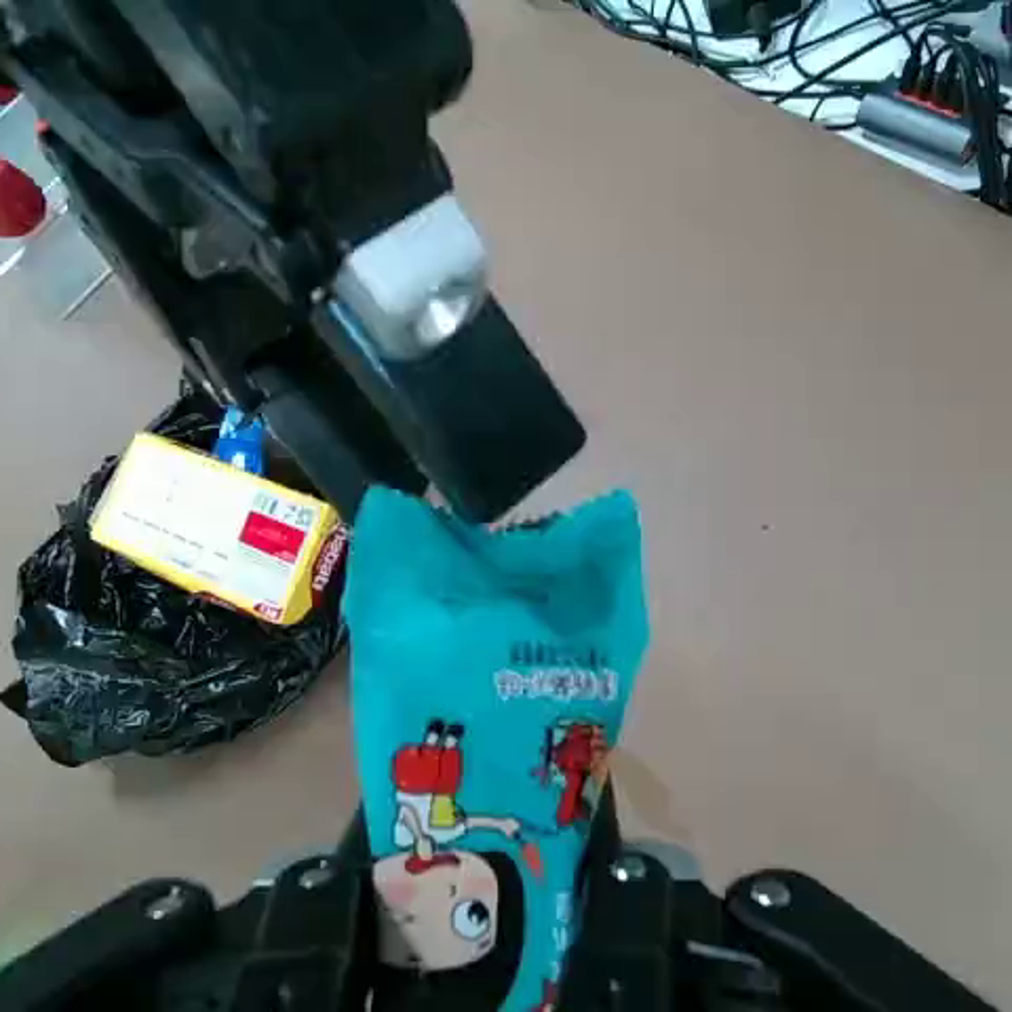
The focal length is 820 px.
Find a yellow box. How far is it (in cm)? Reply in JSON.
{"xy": [251, 542], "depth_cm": 59.7}
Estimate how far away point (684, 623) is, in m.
0.561
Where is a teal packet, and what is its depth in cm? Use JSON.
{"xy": [500, 641], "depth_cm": 11.4}
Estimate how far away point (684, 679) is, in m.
0.546
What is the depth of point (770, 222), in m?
0.666
